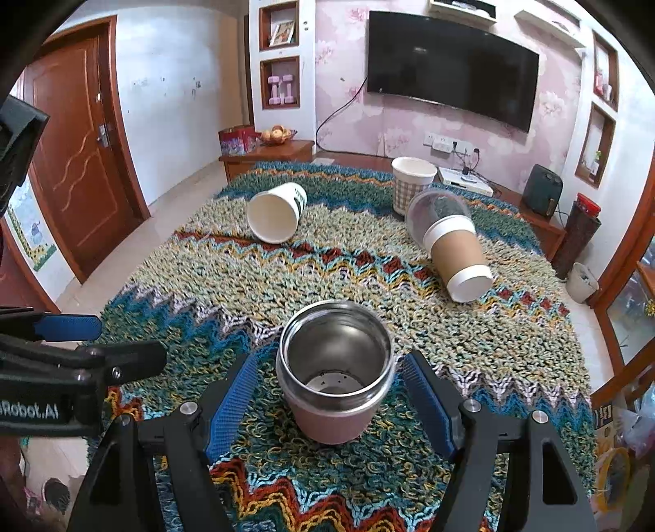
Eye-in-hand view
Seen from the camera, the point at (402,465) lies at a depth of 154 millimetres.
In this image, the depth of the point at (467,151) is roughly 1299 millimetres.
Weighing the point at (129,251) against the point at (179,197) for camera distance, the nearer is the point at (129,251).
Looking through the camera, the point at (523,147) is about 1115 millimetres away.
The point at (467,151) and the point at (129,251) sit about 2470 millimetres from each other.
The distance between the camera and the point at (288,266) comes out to 308 millimetres.
